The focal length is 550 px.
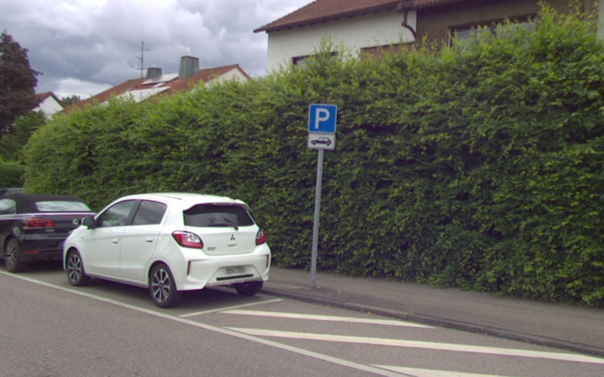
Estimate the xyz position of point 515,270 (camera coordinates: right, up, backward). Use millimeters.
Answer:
(3006, -1117, -7668)

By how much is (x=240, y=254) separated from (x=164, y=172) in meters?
6.63

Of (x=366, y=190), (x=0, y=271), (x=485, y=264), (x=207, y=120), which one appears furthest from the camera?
(x=207, y=120)

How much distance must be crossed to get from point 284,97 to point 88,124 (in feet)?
29.0

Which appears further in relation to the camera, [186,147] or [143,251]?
[186,147]

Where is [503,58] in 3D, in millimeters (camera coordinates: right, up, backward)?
(3302, 2072, -8894)

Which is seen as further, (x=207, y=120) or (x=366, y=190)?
(x=207, y=120)

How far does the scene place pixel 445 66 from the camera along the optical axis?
30.0ft

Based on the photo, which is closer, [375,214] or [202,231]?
[202,231]

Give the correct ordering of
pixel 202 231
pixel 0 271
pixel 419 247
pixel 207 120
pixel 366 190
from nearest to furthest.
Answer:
pixel 202 231 < pixel 419 247 < pixel 366 190 < pixel 0 271 < pixel 207 120

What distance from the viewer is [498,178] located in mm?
8105

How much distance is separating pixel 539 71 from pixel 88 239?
7.26 metres

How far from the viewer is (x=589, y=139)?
7945 mm

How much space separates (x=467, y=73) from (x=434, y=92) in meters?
0.66

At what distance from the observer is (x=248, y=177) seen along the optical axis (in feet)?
36.9

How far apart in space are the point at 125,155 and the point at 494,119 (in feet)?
34.8

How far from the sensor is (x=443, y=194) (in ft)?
28.1

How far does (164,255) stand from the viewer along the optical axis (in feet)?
23.6

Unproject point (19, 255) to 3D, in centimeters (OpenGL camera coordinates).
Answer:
(-505, -116, -1021)

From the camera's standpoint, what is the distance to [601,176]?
7223mm

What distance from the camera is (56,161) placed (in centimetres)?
1806

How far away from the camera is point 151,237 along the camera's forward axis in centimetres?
746

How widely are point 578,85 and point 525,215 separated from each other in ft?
6.73
